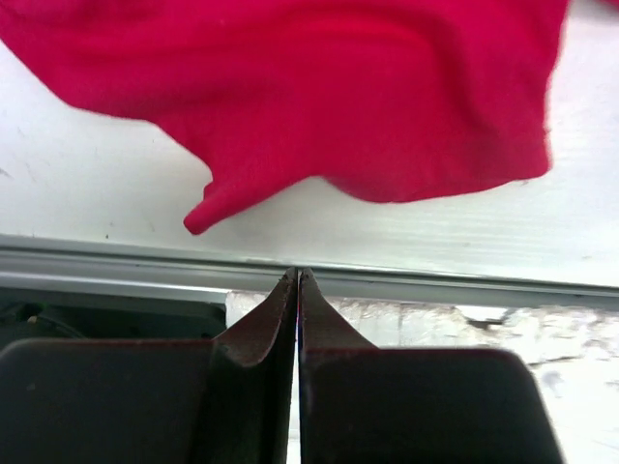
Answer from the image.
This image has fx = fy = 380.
Comparing the point at (443, 229) with the point at (561, 409), the nearer to the camera is the point at (443, 229).
Comparing the point at (284, 155) with the point at (280, 264), the nearer to the camera is the point at (284, 155).
Comparing the point at (263, 172) with the point at (37, 237), the nearer to the camera is the point at (263, 172).
The point at (501, 61) has a depth from the camera of 138 mm.
The vector from the point at (443, 229) to the point at (501, 61) has a length of 73 mm.
